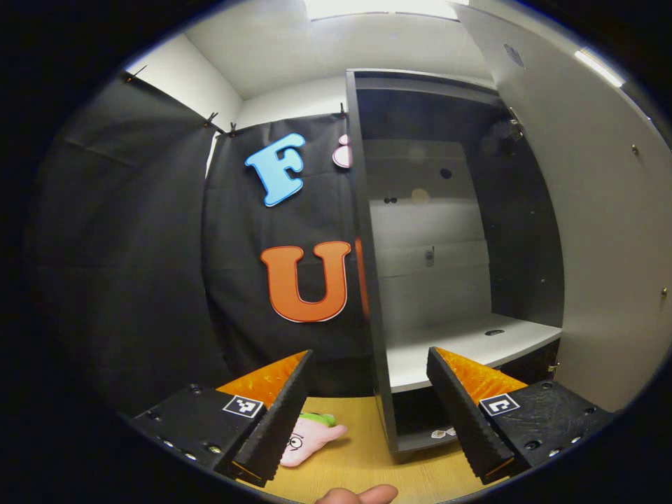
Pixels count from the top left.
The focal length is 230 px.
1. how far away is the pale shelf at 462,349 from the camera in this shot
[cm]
around 31.1 cm
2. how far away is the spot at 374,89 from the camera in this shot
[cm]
around 31.4 cm
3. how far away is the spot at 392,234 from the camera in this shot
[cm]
around 51.9 cm
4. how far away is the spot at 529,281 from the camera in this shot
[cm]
around 33.6 cm
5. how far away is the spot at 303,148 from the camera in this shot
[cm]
around 83.2 cm
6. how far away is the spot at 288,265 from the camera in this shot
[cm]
around 75.0 cm
